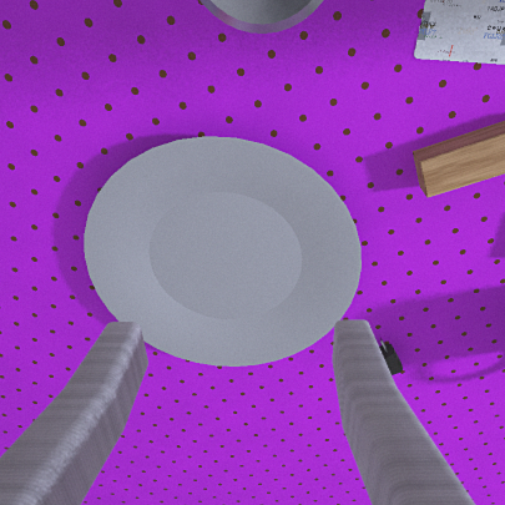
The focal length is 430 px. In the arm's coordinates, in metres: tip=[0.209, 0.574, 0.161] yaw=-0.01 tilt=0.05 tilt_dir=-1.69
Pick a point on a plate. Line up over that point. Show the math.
Plate: pixel (222, 251)
Where the gripper would land: (267, 92)
Gap right in the picture: about -0.043 m
Gap up in the picture: about -0.133 m
Picture right, in the arm's axes = (cos(yaw), sin(yaw)) = (cos(-0.01), sin(-0.01)) = (1.000, -0.010)
Picture up, in the arm's axes = (-sin(yaw), cos(yaw)) = (0.010, 1.000)
Move = gap right * picture right + gap up * picture up = -0.043 * (1.000, -0.010) + (-0.133) * (0.010, 1.000) = (-0.044, -0.133) m
New position = tip + move = (0.209, 0.574) + (-0.044, -0.133) = (0.165, 0.441) m
Length of the move = sqrt((-0.044)^2 + (-0.133)^2) = 0.140 m
Lined up before the move (within 0.02 m)? 0.140 >= 0.02, so no
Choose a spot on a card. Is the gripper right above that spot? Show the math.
Card: pixel (488, 15)
Where the gripper would land: (267, 92)
Gap right in the picture: about 0.147 m
Gap up in the picture: about 0.047 m
Picture right, in the arm's axes = (cos(yaw), sin(yaw)) = (cos(-0.01), sin(-0.01)) = (1.000, -0.010)
Picture up, in the arm's axes = (-sin(yaw), cos(yaw)) = (0.010, 1.000)
Move = gap right * picture right + gap up * picture up = 0.147 * (1.000, -0.010) + 0.047 * (0.010, 1.000) = (0.147, 0.046) m
New position = tip + move = (0.209, 0.574) + (0.147, 0.046) = (0.356, 0.620) m
Length of the move = sqrt(0.147^2 + 0.046^2) = 0.154 m
Lined up (within 0.02 m)? 0.154 >= 0.02, so no
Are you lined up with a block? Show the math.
Block: pixel (485, 152)
Where the gripper would land: (267, 92)
Gap right in the picture: about 0.158 m
Gap up in the picture: about -0.038 m
Picture right, in the arm's axes = (cos(yaw), sin(yaw)) = (cos(-0.01), sin(-0.01)) = (1.000, -0.010)
Picture up, in the arm's axes = (-sin(yaw), cos(yaw)) = (0.010, 1.000)
Move = gap right * picture right + gap up * picture up = 0.158 * (1.000, -0.010) + (-0.038) * (0.010, 1.000) = (0.158, -0.040) m
New position = tip + move = (0.209, 0.574) + (0.158, -0.040) = (0.367, 0.534) m
Length of the move = sqrt(0.158^2 + (-0.040)^2) = 0.163 m
Lined up (within 0.02 m)? 0.163 >= 0.02, so no
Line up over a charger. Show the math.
Charger: pixel (390, 358)
Where the gripper would land: (267, 92)
Gap right in the picture: about 0.120 m
Gap up in the picture: about -0.254 m
Picture right, in the arm's axes = (cos(yaw), sin(yaw)) = (cos(-0.01), sin(-0.01)) = (1.000, -0.010)
Picture up, in the arm's axes = (-sin(yaw), cos(yaw)) = (0.010, 1.000)
Move = gap right * picture right + gap up * picture up = 0.120 * (1.000, -0.010) + (-0.254) * (0.010, 1.000) = (0.117, -0.255) m
New position = tip + move = (0.209, 0.574) + (0.117, -0.255) = (0.326, 0.319) m
Length of the move = sqrt(0.117^2 + (-0.255)^2) = 0.281 m
Lined up before the move (within 0.02 m)? 0.281 >= 0.02, so no
